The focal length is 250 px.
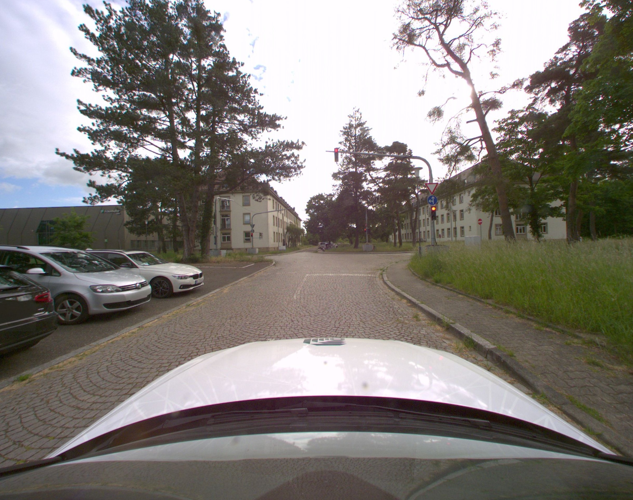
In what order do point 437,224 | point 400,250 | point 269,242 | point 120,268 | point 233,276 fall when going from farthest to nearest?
point 437,224 → point 269,242 → point 400,250 → point 233,276 → point 120,268

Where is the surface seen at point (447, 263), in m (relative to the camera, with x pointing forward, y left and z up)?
(8.69, -4.53, -0.45)

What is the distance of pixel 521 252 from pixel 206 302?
336 inches

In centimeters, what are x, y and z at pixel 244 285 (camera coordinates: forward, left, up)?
(1016, 285, -139)

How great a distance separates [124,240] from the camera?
50373mm

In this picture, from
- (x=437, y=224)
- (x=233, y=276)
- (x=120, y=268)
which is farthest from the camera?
(x=437, y=224)

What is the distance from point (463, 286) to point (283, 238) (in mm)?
60504

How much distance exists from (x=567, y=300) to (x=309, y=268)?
41.9ft

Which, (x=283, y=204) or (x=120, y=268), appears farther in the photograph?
(x=283, y=204)

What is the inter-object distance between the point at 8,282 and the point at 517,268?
892 centimetres

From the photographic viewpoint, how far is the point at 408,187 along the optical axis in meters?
33.1

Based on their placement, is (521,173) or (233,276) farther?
(521,173)

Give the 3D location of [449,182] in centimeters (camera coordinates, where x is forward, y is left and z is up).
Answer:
(1836, -976, 492)

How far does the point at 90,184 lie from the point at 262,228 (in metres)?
35.0

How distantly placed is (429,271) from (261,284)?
251 inches

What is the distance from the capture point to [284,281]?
10.8 meters

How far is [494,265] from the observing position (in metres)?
6.30

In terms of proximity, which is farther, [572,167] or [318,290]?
[572,167]

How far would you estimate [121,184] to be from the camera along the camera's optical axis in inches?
700

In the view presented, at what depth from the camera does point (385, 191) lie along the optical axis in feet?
121

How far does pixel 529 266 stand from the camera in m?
5.75

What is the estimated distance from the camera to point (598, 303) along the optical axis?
3.79 m

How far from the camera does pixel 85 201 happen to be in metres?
17.3
